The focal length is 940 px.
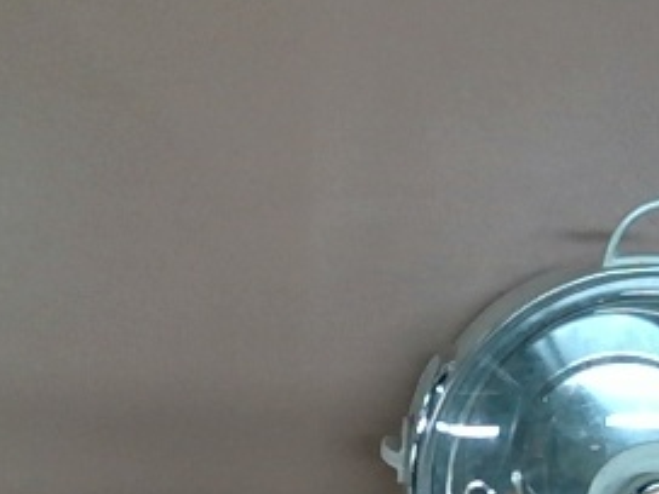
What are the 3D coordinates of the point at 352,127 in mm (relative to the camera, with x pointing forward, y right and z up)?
(621, 16, 76)

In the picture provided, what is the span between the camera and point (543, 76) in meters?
0.604

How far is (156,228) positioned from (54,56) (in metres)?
0.129

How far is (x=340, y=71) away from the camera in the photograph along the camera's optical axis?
0.624 meters

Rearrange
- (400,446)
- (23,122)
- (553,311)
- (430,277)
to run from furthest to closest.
(23,122) → (430,277) → (400,446) → (553,311)

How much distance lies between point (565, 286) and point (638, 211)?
0.068 metres

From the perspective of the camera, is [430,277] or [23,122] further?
[23,122]

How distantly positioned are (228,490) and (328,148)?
23.4cm

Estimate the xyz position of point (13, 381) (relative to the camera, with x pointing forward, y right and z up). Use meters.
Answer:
(0.649, -0.209, -0.091)

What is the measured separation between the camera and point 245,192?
2.068ft

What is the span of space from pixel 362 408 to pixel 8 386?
0.779 ft

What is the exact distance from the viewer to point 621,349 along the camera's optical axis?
1.909 feet

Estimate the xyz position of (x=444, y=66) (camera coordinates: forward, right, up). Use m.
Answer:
(0.614, 0.075, 0.115)

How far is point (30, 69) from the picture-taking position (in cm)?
65.6

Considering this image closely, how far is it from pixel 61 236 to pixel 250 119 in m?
0.147

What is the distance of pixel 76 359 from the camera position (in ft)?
2.110

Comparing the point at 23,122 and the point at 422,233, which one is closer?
the point at 422,233

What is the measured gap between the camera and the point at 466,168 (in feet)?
1.997

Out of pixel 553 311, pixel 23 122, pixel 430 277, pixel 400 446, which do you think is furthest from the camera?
pixel 23 122

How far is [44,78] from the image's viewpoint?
65.4 cm

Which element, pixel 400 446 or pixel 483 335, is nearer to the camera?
pixel 483 335

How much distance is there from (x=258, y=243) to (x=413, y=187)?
0.352ft

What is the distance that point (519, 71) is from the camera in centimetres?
60.6
